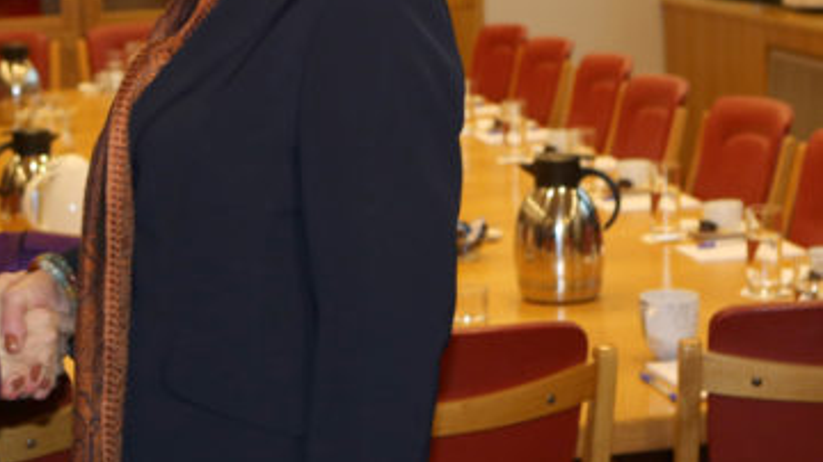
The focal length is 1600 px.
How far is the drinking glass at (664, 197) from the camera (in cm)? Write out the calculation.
Opposite edges: (664, 164), (664, 239)
Real span ≈ 19.2 cm
Span in pixels = 239 - 164 = 75 px
Distance = focal length * real span / span in pixels = 1600 * 19.2 / 75 = 409.6 cm
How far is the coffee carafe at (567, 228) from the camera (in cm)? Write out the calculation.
Opposite edges: (574, 153), (558, 305)
Real span ≈ 32.1 cm
Span in pixels = sqrt((574 - 558)^2 + (305 - 153)^2) = 153 px
Distance = focal length * real span / span in pixels = 1600 * 32.1 / 153 = 335.7 cm
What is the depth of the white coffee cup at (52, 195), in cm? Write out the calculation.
Opposite edges: (66, 153), (67, 236)
Real span ≈ 20.1 cm
Span in pixels = sqrt((67 - 66)^2 + (236 - 153)^2) = 83 px
Distance = focal length * real span / span in pixels = 1600 * 20.1 / 83 = 387.5 cm
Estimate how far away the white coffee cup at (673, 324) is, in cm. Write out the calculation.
Opposite edges: (669, 288), (669, 360)
Real span ≈ 13.2 cm
Span in pixels = 360 - 288 = 72 px
Distance = focal length * real span / span in pixels = 1600 * 13.2 / 72 = 293.3 cm
